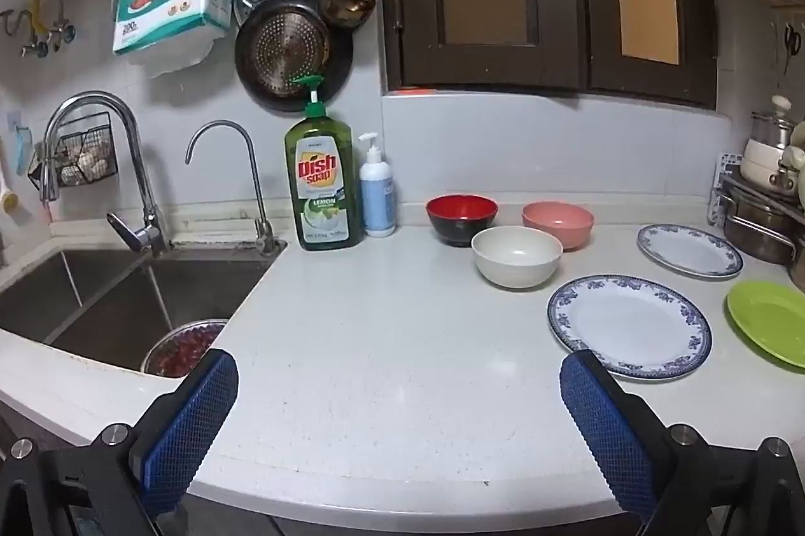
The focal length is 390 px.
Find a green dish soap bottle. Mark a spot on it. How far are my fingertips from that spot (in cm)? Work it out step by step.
Where the fingertips would meet: at (398, 341), depth ≈ 13.1 cm
Green dish soap bottle: at (320, 142), depth ≈ 57.1 cm
Ahead = object depth - fingertip depth = 57.1 - 13.1 = 44.0 cm
Right of the fingertips ≈ -11.8 cm
Down from the fingertips ≈ -18.2 cm
Straight-line distance = √(ahead² + right² + down²) = √(44.0² + (-11.8)² + (-18.2)²) = 49.1 cm
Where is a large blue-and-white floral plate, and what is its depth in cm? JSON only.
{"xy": [645, 332], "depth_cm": 38.1}
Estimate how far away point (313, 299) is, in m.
0.508
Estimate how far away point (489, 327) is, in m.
0.430
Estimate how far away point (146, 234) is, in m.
0.657
